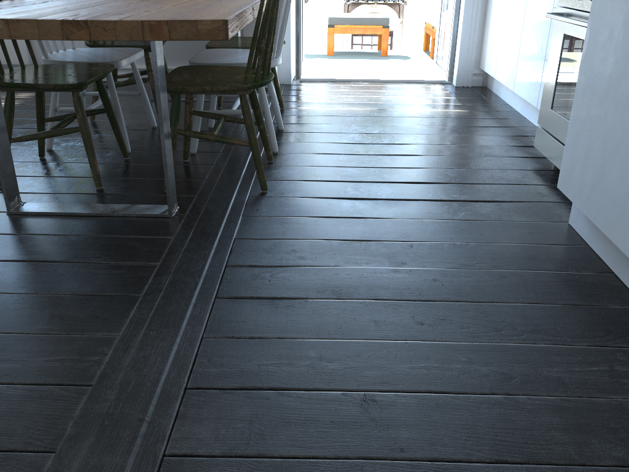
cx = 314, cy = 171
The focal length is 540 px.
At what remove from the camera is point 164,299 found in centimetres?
150

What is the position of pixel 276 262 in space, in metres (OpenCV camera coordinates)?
(-0.12, 0.29, 1.70)

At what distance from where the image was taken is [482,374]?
1248 millimetres

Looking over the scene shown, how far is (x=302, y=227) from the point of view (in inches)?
75.8

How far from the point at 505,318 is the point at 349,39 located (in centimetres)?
1121

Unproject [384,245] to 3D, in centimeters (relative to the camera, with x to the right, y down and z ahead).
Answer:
(23, 25, 181)

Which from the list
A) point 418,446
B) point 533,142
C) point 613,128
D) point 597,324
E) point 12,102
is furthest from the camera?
point 533,142

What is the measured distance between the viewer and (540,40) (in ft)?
9.61

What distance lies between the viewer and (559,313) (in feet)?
4.82

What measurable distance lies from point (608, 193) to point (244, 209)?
123cm

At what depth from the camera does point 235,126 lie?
3.06m

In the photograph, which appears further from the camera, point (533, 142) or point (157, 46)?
point (533, 142)

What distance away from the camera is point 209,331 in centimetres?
138

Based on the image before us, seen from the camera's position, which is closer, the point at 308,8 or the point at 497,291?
the point at 497,291

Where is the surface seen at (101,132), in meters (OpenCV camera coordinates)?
(-1.16, -0.21, 2.95)

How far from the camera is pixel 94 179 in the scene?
222cm

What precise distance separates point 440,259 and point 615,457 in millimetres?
762

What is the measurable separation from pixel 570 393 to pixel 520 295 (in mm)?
371

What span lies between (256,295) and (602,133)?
1128mm

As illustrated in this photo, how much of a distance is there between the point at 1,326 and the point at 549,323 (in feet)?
4.68

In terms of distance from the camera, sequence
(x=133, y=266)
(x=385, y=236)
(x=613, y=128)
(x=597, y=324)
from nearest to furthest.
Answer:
(x=597, y=324) < (x=613, y=128) < (x=133, y=266) < (x=385, y=236)

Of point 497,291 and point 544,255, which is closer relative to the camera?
point 497,291

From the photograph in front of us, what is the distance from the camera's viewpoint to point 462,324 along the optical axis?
1419mm
